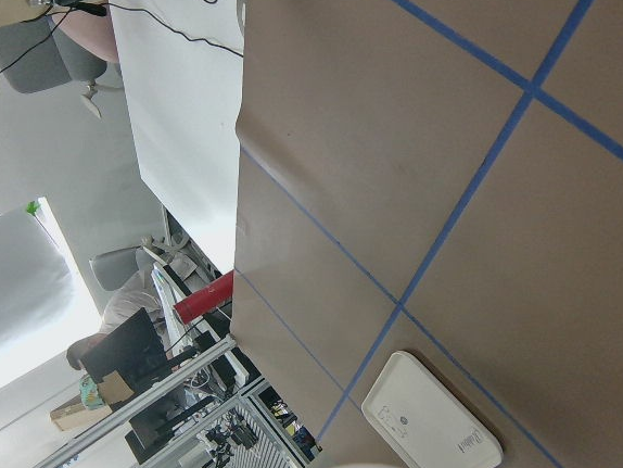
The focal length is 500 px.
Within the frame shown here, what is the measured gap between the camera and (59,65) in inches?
89.85

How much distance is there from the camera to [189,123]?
127.7 centimetres

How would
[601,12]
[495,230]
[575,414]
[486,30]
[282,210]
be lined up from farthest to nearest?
[282,210] → [575,414] → [495,230] → [486,30] → [601,12]

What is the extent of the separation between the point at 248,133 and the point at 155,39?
1.692 feet

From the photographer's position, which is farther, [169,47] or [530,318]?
[169,47]

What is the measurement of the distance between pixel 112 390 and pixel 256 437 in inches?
25.15

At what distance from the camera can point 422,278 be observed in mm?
676

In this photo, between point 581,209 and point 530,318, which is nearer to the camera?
point 581,209

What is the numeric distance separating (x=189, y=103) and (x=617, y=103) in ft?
3.33

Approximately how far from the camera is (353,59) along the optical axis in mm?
582

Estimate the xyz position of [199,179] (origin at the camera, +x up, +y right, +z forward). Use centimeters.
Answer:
(15.0, -31.1, 140.3)

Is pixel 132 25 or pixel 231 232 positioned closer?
pixel 132 25

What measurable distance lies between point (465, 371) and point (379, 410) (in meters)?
0.32

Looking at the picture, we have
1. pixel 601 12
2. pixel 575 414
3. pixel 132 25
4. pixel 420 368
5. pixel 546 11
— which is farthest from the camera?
pixel 132 25

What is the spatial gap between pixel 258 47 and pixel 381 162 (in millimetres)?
251

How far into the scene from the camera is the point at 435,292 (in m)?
0.67

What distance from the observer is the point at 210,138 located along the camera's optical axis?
1.23 m

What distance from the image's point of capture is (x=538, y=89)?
16.89 inches

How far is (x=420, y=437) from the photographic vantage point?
896 millimetres

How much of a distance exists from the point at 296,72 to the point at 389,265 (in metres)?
0.30

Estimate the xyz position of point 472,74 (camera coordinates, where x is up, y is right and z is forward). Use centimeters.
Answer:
(15.0, 15.2, 47.2)

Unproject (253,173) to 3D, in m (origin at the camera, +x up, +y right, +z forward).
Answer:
(0.110, -0.105, 0.912)

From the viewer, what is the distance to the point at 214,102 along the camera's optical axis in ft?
3.68
